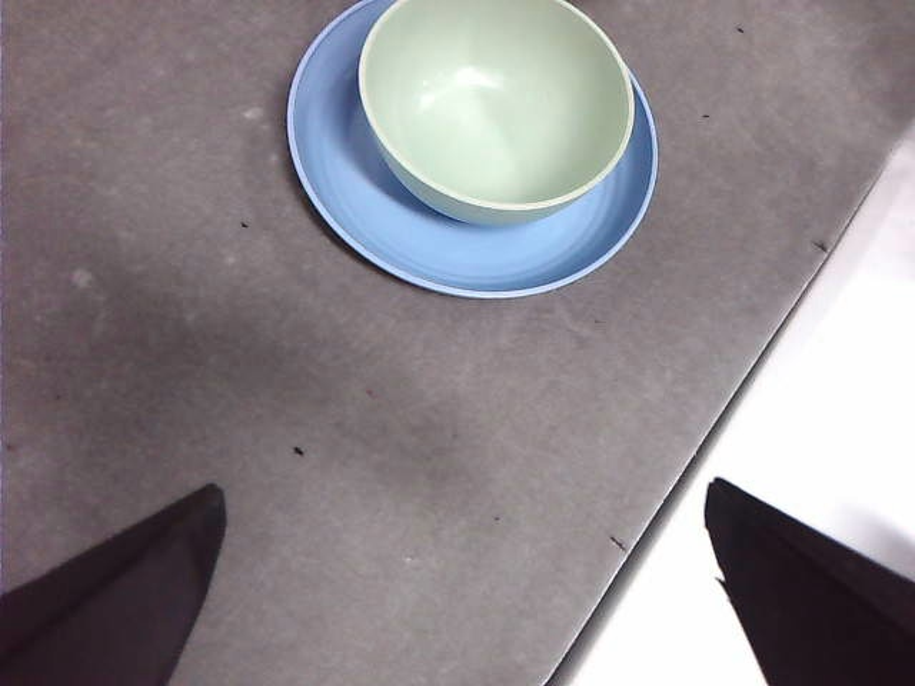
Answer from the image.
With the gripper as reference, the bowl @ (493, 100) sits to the right.
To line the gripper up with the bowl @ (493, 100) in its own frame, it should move 14 mm right and 71 mm up.
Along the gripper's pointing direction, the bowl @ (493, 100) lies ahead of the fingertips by 298 mm.
